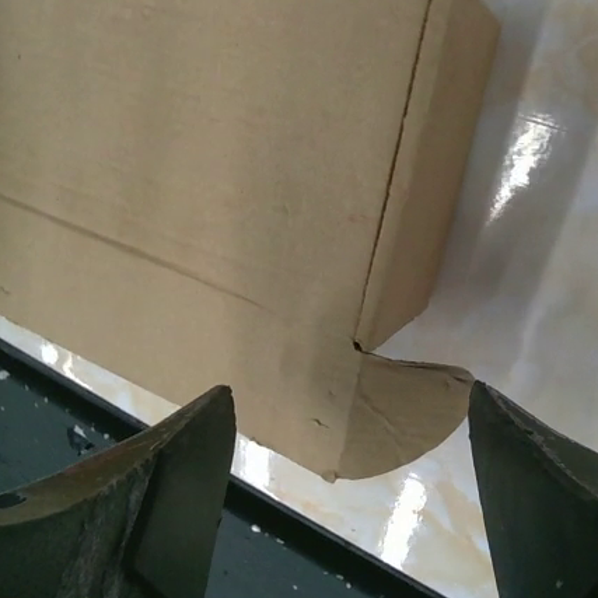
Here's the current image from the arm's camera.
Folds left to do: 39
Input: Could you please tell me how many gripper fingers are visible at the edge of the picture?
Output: There are two gripper fingers visible.
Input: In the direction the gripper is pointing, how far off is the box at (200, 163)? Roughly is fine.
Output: Approximately 0.06 m
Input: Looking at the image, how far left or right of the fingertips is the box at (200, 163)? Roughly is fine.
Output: Left 0.04 m
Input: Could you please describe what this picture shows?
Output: A piece of brown cardboard with folded edges and a rounded flap lies on a glossy, pale marbled surface, with dark gripper fingers in the foreground.
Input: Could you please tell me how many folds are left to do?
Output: 39 folds
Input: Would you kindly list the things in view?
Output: Folded brown cardboard, gripper fingers, shiny pale floor, dark speckled surface
